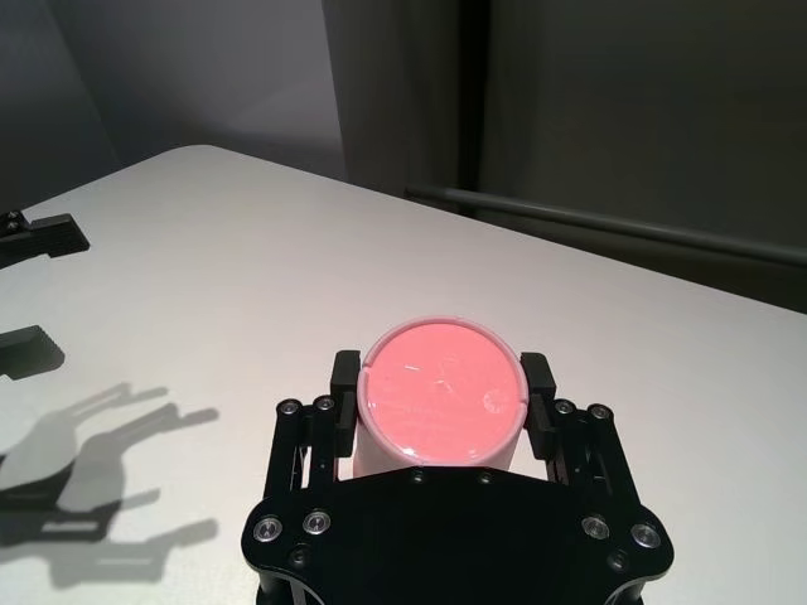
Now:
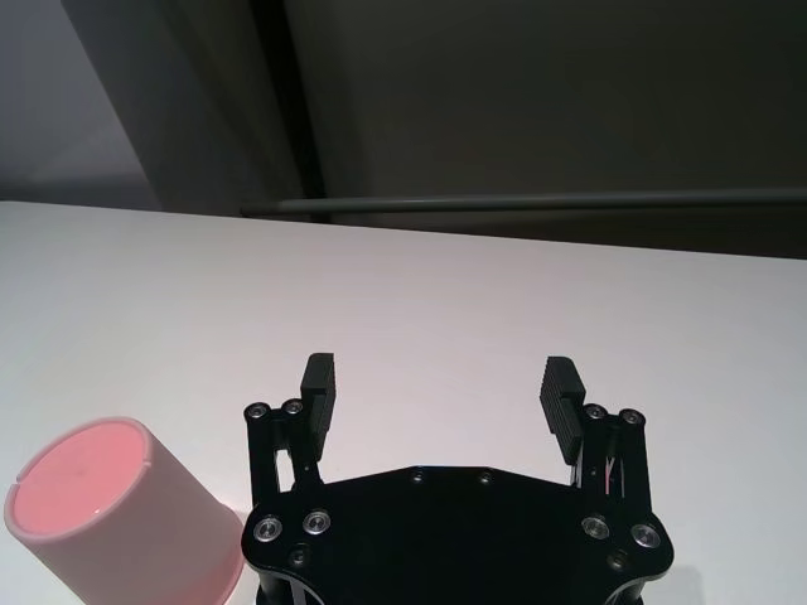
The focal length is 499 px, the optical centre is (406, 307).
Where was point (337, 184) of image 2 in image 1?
[495, 179]
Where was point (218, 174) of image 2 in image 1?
[396, 151]
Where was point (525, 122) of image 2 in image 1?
[722, 157]
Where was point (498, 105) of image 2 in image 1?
[698, 133]
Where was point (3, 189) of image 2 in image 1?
[206, 130]
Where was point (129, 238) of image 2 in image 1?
[326, 205]
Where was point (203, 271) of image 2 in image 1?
[403, 257]
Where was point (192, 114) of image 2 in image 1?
[390, 89]
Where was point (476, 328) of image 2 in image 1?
[703, 393]
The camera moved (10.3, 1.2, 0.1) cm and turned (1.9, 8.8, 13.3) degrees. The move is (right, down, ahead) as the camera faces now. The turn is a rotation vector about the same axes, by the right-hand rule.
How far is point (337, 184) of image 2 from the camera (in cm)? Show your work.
Same point in image 1: (495, 179)
Lens distortion: small
Without the rotation = (495, 179) rotated by (-1.9, -8.8, -13.3) degrees = (389, 190)
Disparity in x = 389 - 337 = 52 px
Pixels from centre = 389 - 406 = -17 px
Depth = (focal length * move right - pixels from centre * move ahead) / disparity = (499 * 10.3 - (-17) * 0.1) / 52 = (5139.7 - (-1.7)) / 52 = 5141.4 / 52 = 98.9 cm
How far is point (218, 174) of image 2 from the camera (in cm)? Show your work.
Same point in image 1: (396, 151)
Lens distortion: small
Without the rotation = (396, 151) rotated by (-1.9, -8.8, -13.3) degrees = (285, 181)
Disparity in x = 285 - 218 = 67 px
Pixels from centre = 285 - 406 = -121 px
Depth = (focal length * move right - pixels from centre * move ahead) / disparity = (499 * 10.3 - (-121) * 0.1) / 67 = (5139.7 - (-12.1)) / 67 = 5151.8 / 67 = 76.9 cm
